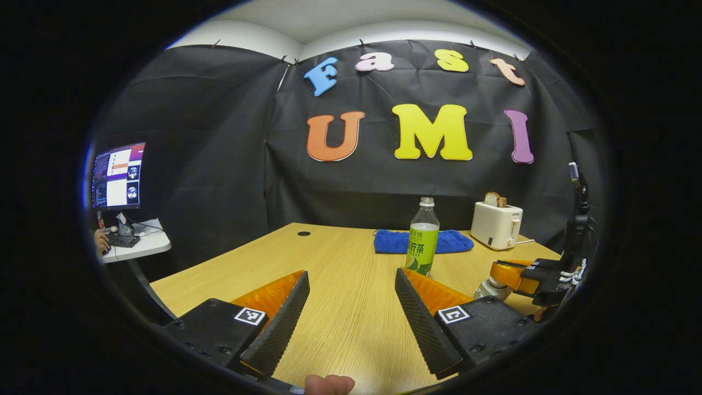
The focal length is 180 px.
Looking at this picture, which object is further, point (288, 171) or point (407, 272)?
point (288, 171)

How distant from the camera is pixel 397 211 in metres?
0.713

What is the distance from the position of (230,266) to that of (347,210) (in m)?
0.546

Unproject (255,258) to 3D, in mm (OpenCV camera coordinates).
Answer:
(-267, 180, 413)

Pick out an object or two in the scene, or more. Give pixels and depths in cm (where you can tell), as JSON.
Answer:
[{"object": "white teapot", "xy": [488, 289]}, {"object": "monitor", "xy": [114, 176]}, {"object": "side desk", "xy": [139, 247]}, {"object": "wooden table", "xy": [340, 306], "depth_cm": 25.7}, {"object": "clear water bottle", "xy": [423, 238]}]

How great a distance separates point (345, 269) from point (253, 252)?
286 mm

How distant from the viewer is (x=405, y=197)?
2.262 ft

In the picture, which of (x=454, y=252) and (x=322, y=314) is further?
(x=454, y=252)

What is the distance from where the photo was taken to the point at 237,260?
0.383m

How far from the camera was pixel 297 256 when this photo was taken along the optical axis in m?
0.460

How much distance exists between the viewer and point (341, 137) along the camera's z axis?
30.51 inches

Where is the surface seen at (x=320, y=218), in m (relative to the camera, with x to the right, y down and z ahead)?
(-0.149, 0.088, 0.825)

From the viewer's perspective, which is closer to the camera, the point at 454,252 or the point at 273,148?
the point at 454,252

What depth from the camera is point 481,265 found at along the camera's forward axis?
1.146 ft

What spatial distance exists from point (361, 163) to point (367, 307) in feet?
2.066

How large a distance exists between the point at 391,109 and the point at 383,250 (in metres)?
0.676

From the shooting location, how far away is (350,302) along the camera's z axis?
27.2 centimetres

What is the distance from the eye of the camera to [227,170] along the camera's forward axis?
0.683 meters
